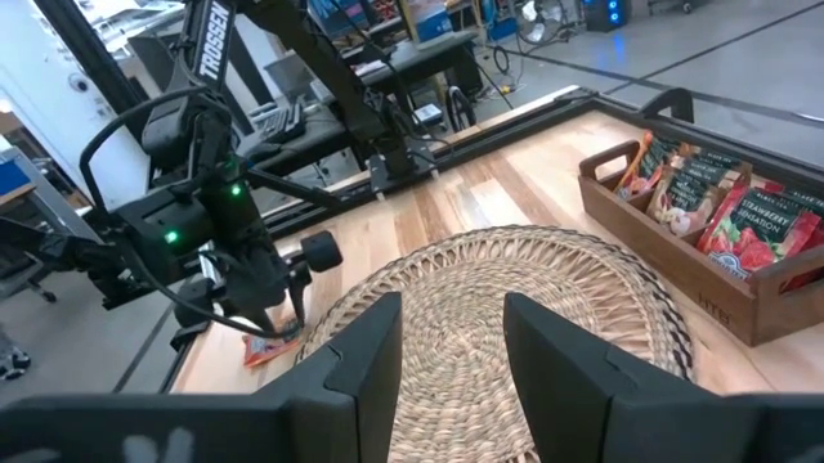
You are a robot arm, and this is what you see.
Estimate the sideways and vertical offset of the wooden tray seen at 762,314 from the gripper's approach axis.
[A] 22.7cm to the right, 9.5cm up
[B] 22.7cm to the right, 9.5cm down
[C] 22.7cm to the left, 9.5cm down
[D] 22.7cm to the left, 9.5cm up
[B] 22.7cm to the right, 9.5cm down
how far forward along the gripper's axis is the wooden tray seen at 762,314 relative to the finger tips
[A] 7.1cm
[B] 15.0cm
[B] 15.0cm
